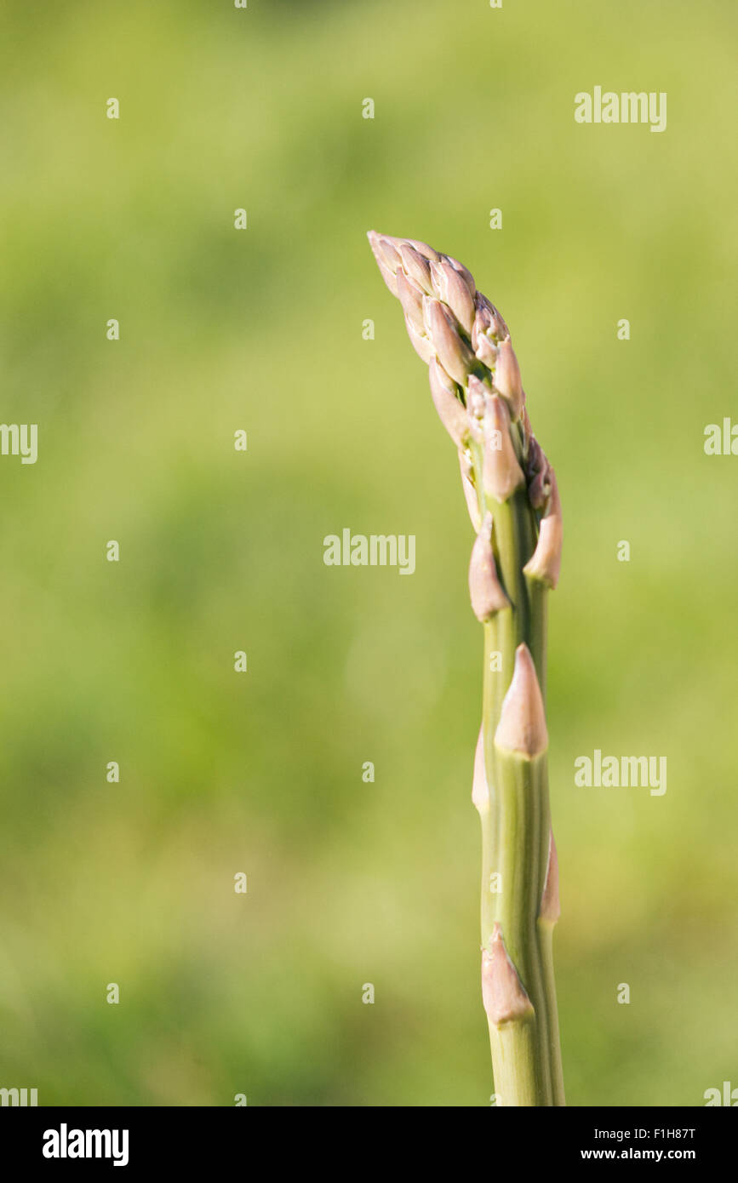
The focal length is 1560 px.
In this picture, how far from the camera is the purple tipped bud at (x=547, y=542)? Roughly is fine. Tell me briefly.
Estimated at 26 centimetres.

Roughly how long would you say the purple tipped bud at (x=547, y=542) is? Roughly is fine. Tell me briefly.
I'd say 2 centimetres.

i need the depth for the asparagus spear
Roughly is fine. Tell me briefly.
It's 26 centimetres away.

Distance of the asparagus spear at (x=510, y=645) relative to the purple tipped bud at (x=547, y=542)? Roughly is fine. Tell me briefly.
About 2 centimetres, straight-line.

